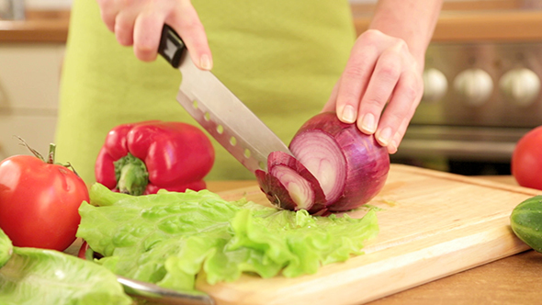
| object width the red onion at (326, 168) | 0.071m. |
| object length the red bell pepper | 0.101m. |
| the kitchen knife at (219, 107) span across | 0.035m. |
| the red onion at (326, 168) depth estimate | 0.653m. |
